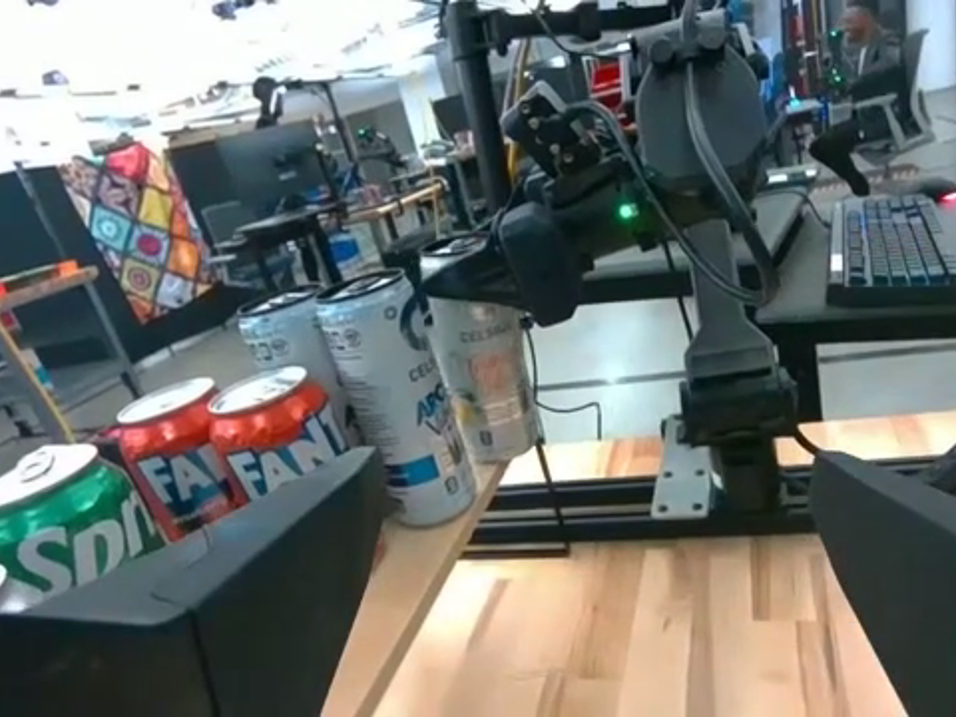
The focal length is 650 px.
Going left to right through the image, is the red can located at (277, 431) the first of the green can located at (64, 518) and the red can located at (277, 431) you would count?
No.

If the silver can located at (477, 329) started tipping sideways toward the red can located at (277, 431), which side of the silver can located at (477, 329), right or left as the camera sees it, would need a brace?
Left.

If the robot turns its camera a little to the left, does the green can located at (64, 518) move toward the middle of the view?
Yes.

